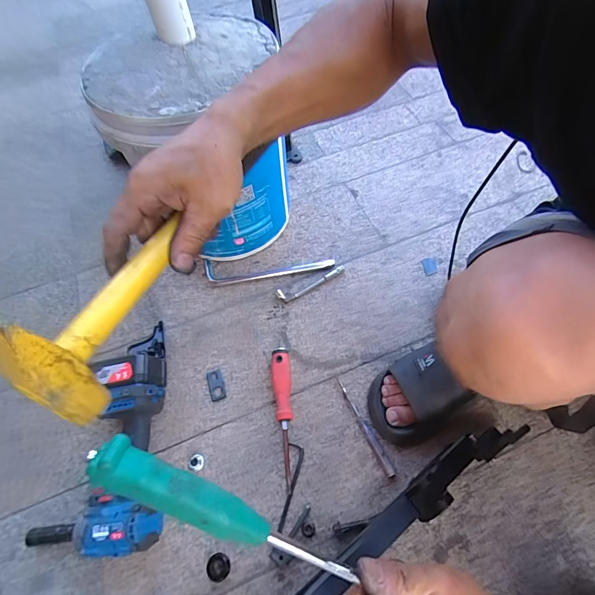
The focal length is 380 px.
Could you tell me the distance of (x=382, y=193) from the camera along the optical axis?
2.657 ft

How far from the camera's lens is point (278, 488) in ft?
1.817

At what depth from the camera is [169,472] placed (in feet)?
0.751

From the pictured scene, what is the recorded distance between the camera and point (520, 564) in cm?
48.3

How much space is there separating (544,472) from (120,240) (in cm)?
60.8

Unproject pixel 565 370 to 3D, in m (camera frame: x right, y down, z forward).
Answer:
(0.153, 0.042, 0.214)

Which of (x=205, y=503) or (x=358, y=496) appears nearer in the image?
(x=205, y=503)

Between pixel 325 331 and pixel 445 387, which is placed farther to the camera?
pixel 325 331

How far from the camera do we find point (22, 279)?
774mm

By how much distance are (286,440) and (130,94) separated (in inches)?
20.66

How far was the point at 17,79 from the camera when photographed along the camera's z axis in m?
1.087

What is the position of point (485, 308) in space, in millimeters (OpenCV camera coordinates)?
(123, 7, 244)

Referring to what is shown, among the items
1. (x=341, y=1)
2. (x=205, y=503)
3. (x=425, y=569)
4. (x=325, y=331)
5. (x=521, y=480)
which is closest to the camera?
(x=205, y=503)

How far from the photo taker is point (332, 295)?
2.299ft

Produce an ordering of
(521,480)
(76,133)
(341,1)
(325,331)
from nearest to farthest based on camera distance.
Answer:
(341,1) → (521,480) → (325,331) → (76,133)

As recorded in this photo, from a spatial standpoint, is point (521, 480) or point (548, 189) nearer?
point (521, 480)

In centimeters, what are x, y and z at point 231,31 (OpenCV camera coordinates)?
(-9.5, -38.6, 54.4)

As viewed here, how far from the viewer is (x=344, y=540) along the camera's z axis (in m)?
0.513

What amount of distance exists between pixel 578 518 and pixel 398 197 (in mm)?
610

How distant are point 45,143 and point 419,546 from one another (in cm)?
111.9

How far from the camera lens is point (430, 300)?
677mm

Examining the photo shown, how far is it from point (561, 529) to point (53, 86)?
1481 millimetres

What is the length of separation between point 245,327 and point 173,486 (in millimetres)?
457
